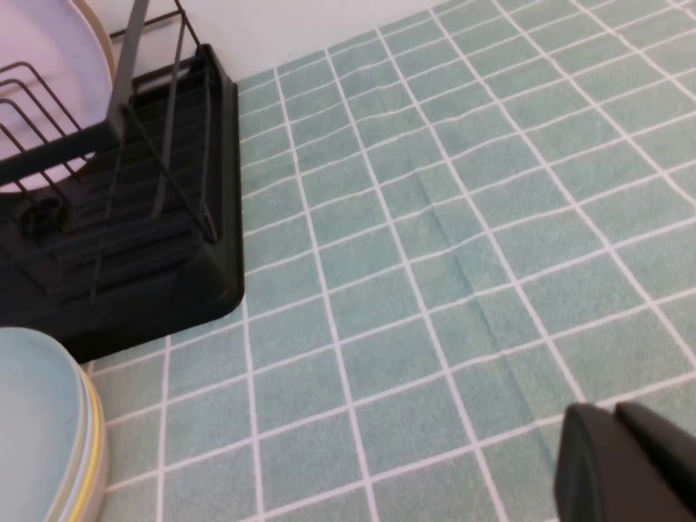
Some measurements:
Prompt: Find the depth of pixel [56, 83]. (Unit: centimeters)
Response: 51.4 centimeters

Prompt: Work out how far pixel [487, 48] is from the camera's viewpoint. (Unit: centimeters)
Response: 52.1 centimeters

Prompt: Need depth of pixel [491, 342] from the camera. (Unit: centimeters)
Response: 33.4 centimeters

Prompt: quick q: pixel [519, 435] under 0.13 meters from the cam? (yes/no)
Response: no

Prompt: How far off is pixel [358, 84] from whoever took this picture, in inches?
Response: 21.3 inches

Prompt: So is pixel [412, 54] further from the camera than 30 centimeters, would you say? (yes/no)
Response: yes

